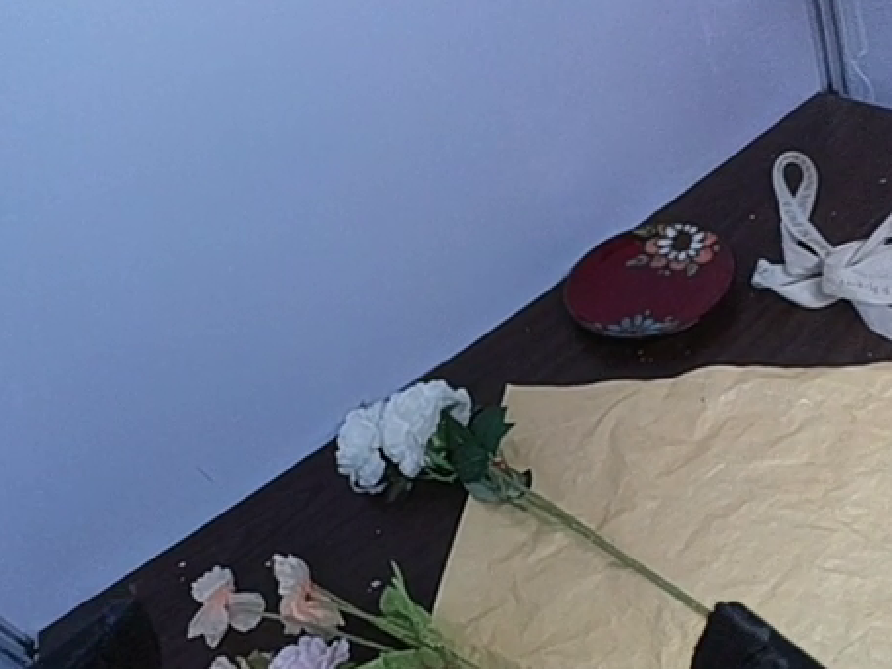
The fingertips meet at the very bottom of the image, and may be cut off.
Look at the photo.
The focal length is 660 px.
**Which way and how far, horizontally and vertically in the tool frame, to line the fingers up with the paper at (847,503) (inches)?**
Right 10.1 inches / down 6.3 inches

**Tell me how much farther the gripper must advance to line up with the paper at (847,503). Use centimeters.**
19.4 centimeters

